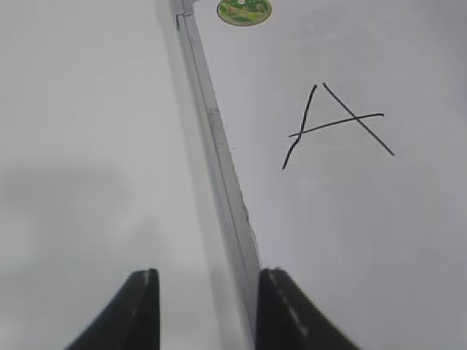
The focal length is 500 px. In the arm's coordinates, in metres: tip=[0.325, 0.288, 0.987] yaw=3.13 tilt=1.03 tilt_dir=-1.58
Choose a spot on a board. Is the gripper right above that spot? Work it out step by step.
Board: at (390, 208)
Going straight down, the gripper lands: below the picture
Error right in the picture: about 0.134 m
Error up in the picture: about 0.161 m
Picture right, in the arm's axes = (cos(yaw), sin(yaw)) = (cos(3.13), sin(3.13)) = (-1.000, 0.012)
Picture up, in the arm's axes = (-sin(yaw), cos(yaw)) = (-0.012, -1.000)
Move = error right * picture right + error up * picture up = 0.134 * (-1.000, 0.012) + 0.161 * (-0.012, -1.000) = (-0.136, -0.159) m
Goal = tip + move = (0.325, 0.288) + (-0.136, -0.159) = (0.189, 0.129) m
Distance to move = sqrt((-0.136)^2 + (-0.159)^2) = 0.209 m
Lined up (within 0.02 m)? 0.209 >= 0.02, so no
